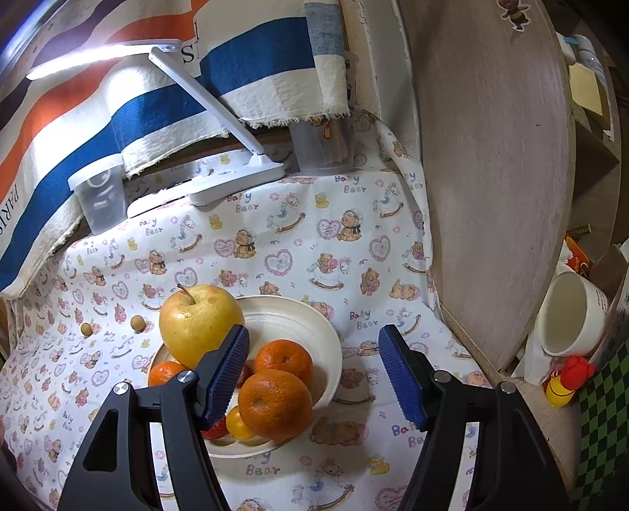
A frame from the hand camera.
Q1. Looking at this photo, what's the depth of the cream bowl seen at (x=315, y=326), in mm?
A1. Approximately 245 mm.

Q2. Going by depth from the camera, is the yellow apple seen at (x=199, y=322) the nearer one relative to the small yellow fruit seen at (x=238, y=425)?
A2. no

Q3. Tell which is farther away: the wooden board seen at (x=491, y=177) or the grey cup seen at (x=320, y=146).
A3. The grey cup is the farther one.

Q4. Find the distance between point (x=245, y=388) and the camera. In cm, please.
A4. Its depth is about 14.0 cm.

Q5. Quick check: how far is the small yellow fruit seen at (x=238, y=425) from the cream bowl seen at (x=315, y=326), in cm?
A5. Roughly 12.8 cm.

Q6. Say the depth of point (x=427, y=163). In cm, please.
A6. Looks like 25.6 cm.

